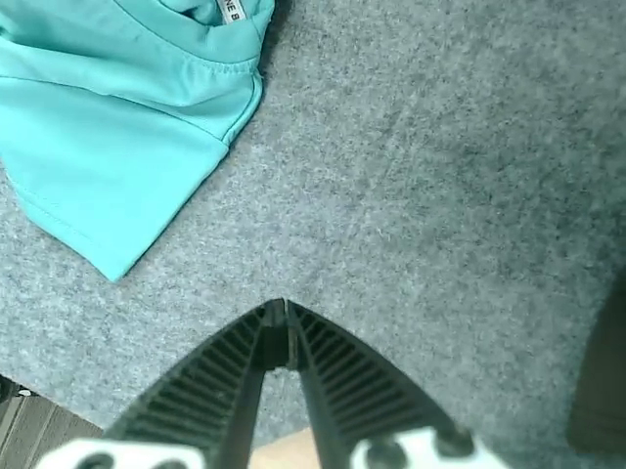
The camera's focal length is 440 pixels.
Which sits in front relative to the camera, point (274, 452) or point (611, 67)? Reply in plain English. Point (611, 67) is closer to the camera.
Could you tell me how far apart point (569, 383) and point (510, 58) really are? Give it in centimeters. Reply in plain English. Looks like 17.3 centimeters.
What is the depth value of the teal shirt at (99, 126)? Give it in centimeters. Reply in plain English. The depth is 23.7 centimeters.
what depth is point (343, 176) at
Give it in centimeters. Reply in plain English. Looks like 23.6 centimeters.
